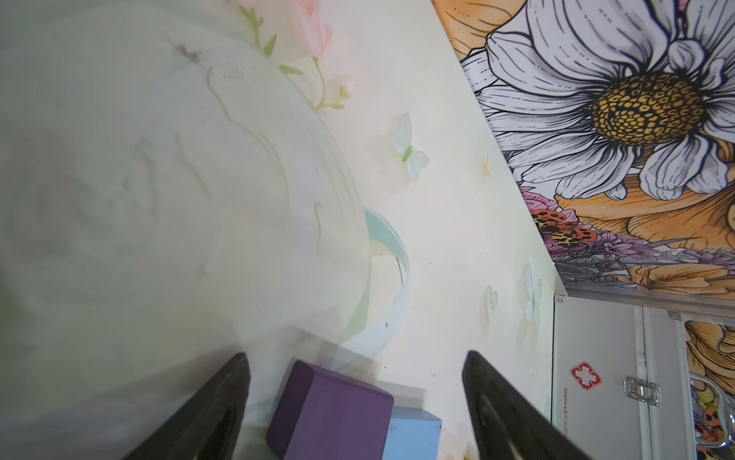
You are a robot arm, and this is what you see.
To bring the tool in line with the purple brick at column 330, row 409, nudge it left.
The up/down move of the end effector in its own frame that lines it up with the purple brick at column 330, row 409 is 2.6 centimetres down.
